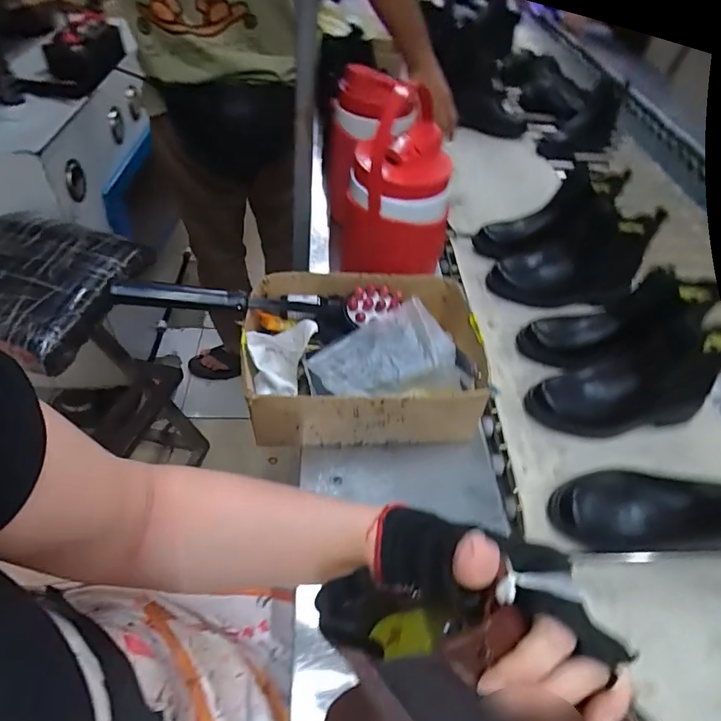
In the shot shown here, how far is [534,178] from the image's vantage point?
116.9cm

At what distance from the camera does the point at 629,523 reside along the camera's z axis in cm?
52.3

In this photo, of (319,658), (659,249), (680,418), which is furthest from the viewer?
(659,249)

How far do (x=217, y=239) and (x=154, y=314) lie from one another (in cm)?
36.4

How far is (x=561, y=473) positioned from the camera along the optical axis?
23.60 inches

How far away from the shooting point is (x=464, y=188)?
1059 mm

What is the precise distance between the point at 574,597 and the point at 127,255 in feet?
2.783

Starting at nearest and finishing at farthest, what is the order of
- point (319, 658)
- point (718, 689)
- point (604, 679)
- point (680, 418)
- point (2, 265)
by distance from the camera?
1. point (604, 679)
2. point (718, 689)
3. point (319, 658)
4. point (680, 418)
5. point (2, 265)

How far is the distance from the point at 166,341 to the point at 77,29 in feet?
2.944

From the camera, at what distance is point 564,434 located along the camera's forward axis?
0.633 metres

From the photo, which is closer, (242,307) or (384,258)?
(242,307)

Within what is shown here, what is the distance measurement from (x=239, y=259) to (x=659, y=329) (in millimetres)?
1071

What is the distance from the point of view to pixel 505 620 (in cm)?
21.2

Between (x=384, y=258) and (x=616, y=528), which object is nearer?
(x=616, y=528)

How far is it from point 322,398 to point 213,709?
0.266 m

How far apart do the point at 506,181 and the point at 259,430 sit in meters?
0.934

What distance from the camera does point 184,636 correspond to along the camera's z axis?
13.75 inches

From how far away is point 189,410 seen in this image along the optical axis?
147.3 cm

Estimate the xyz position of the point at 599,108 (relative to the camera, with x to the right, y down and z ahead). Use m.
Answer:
(0.570, -0.603, 1.125)

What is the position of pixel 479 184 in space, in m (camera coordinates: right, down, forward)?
(0.279, -0.413, 1.107)

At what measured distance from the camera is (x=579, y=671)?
0.693ft

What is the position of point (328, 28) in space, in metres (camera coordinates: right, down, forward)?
(-0.078, -0.793, 1.124)

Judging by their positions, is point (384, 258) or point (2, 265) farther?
point (2, 265)
